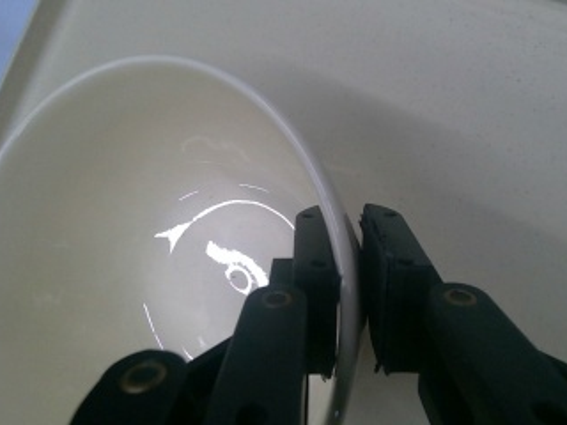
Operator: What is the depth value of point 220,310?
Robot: 13.6 centimetres
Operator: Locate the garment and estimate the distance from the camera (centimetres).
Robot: No garment in view, so I can't say.
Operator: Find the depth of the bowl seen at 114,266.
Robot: 14.2 centimetres
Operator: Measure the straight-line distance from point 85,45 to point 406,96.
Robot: 17.1 centimetres
